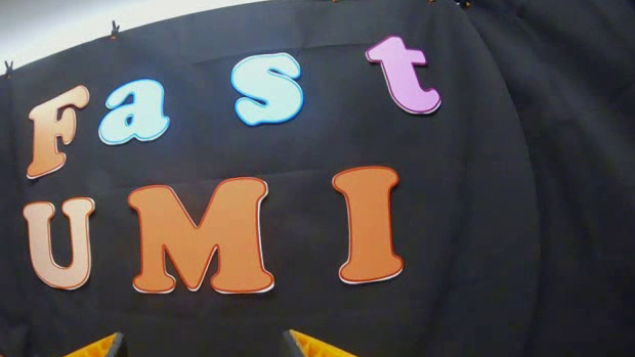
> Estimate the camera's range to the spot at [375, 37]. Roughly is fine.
Depth: 90 centimeters.
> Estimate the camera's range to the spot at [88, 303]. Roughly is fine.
Depth: 67 centimeters.
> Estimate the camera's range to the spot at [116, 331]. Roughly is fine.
Depth: 66 centimeters.
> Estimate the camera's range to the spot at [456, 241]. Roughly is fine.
Depth: 78 centimeters.
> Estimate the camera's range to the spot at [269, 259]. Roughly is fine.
Depth: 73 centimeters.
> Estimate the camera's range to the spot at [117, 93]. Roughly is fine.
Depth: 82 centimeters.
